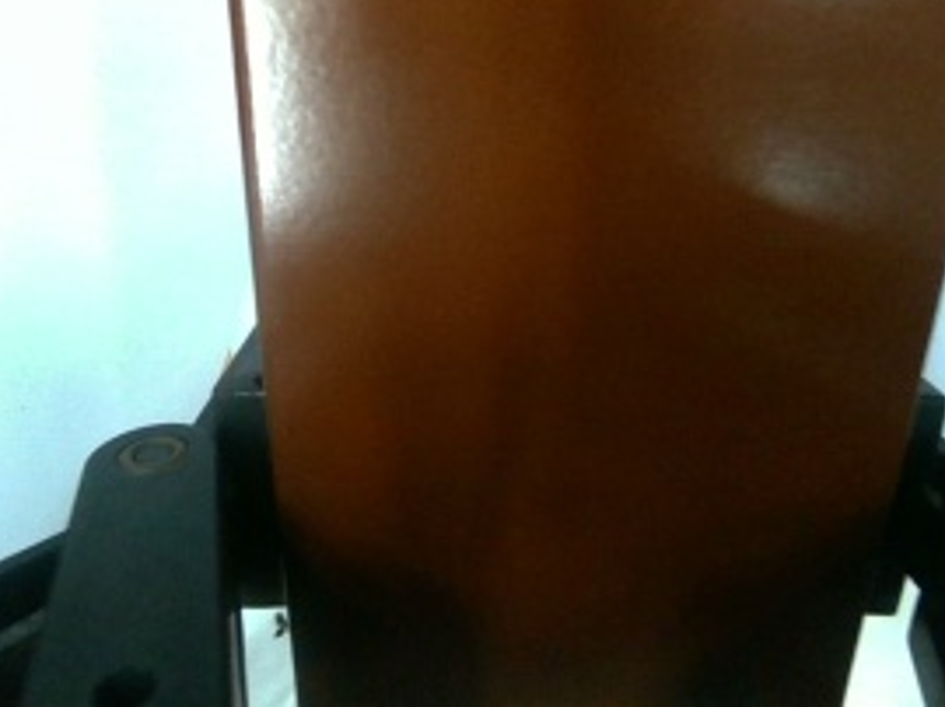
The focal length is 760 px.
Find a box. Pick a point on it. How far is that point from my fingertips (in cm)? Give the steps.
Where the fingertips would meet: pixel (524, 330), depth ≈ 11.2 cm
Box: pixel (600, 288), depth ≈ 6.4 cm
Forward = object depth - fingertip depth = 6.4 - 11.2 = -4.8 cm
Right of the fingertips ≈ 0.3 cm
Down from the fingertips ≈ -0.6 cm
Total distance = √(forward² + right² + down²) = √((-4.8)² + 0.3² + (-0.6)²) = 4.8 cm
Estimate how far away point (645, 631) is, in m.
0.076
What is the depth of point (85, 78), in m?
0.220
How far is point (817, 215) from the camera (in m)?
0.062
